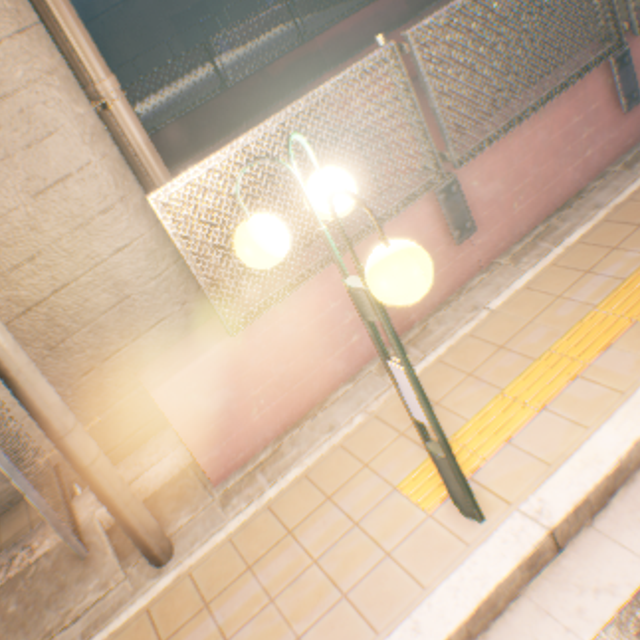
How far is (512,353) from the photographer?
4.87 metres

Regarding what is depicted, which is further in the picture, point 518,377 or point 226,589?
point 518,377

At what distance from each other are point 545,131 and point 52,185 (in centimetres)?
443

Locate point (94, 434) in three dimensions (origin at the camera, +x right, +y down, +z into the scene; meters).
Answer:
(-2.15, 1.07, 5.93)

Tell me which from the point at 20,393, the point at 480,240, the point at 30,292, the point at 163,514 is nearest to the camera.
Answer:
the point at 20,393

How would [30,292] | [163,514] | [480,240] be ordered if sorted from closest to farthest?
[163,514]
[30,292]
[480,240]

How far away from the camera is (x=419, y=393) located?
3.35 meters

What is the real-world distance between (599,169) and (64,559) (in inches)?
232

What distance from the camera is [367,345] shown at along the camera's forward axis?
17.7 ft

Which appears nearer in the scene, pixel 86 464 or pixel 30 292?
pixel 86 464

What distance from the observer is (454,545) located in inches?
149

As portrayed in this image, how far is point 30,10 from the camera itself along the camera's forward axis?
4.84 meters

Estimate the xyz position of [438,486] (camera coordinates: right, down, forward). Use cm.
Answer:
(72, 102, 416)

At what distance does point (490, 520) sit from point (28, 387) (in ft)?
9.26

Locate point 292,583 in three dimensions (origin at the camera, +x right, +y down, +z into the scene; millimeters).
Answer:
(-190, 1590, 4029)

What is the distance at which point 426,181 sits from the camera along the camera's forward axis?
5085 millimetres

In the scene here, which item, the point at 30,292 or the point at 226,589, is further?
the point at 30,292

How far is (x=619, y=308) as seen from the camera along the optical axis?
478cm

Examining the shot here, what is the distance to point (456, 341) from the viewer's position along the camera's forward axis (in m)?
5.25

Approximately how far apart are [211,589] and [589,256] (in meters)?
3.89

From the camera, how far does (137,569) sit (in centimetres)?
461

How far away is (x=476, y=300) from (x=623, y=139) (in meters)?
2.47

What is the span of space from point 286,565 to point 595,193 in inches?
172
